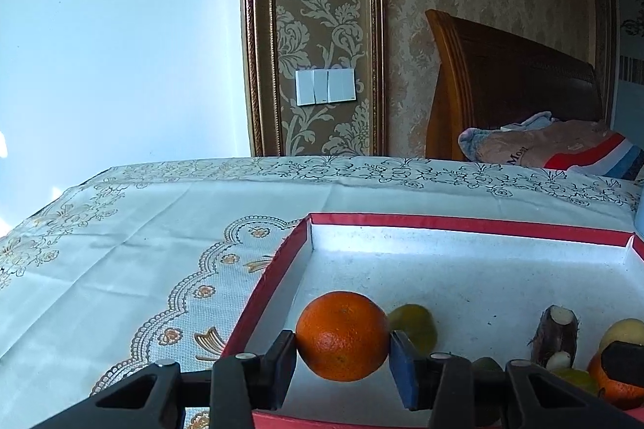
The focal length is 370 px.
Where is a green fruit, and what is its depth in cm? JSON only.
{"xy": [412, 319], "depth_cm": 20.1}
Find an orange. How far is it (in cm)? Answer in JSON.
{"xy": [341, 332], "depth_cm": 14.3}
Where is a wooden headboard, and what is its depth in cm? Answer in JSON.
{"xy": [496, 78], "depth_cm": 117.9}
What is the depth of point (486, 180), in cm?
50.0
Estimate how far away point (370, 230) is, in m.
0.305
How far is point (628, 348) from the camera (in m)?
0.124
